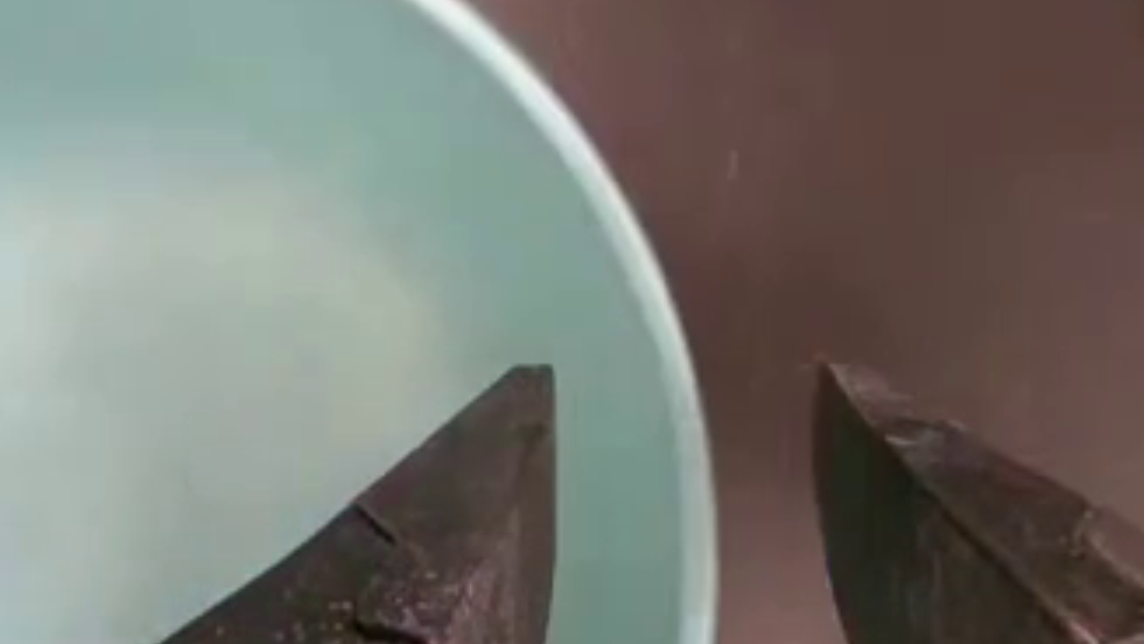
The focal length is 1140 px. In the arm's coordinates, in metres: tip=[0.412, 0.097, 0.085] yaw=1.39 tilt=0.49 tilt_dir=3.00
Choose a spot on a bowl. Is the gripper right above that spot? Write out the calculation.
Bowl: at (43, 201)
Spot straight below the gripper: (712, 430)
Error right in the picture ≈ -0.092 m
Error up in the picture ≈ 0.030 m
Picture right, in the arm's axes = (cos(yaw), sin(yaw)) = (cos(1.39), sin(1.39)) = (0.180, 0.984)
Picture up, in the arm's axes = (-sin(yaw), cos(yaw)) = (-0.984, 0.180)
Move = error right × picture right + error up × picture up = -0.092 × (0.180, 0.984) + 0.030 × (-0.984, 0.180) = (-0.046, -0.085) m
New position = tip + move = (0.412, 0.097) + (-0.046, -0.085) = (0.366, 0.012) m
Distance to move = √((-0.046)² + (-0.085)²) = 0.097 m
Lined up (within 0.02 m)? 0.097 ≥ 0.02, so no
